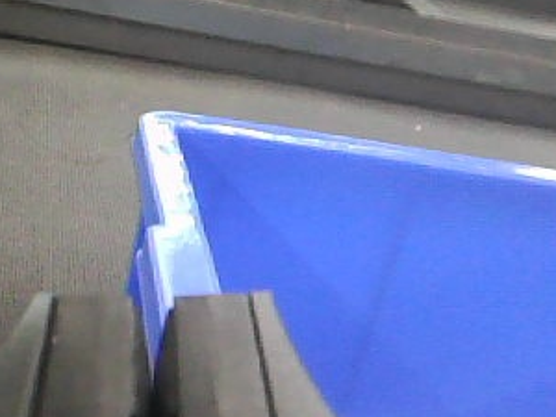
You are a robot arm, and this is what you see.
is pixel [436, 336] behind pixel [208, 288] depth-wise
=> yes
is pixel [62, 375] behind pixel [265, 182] depth-wise
=> no
is pixel [332, 208] behind pixel [43, 338] depth-wise
=> yes
Straight-line distance, pixel [510, 106] to pixel [43, 338]? In m, please.
=> 1.081 meters
What is the depth value of pixel [510, 106]? In m, please.
=> 1.130 meters
If you stretched a string from pixel [332, 208] straight to pixel [436, 336], how long would it be? In m, please.
=> 0.101 meters
